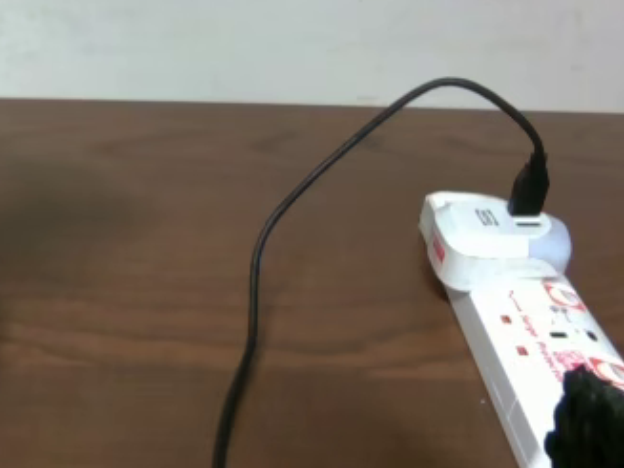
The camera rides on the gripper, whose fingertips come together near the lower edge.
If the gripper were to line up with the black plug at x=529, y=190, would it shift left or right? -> Right.
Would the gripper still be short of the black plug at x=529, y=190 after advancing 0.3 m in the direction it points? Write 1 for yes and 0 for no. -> 0
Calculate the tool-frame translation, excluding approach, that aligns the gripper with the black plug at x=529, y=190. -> Right: 0.156 m; down: 0.049 m.
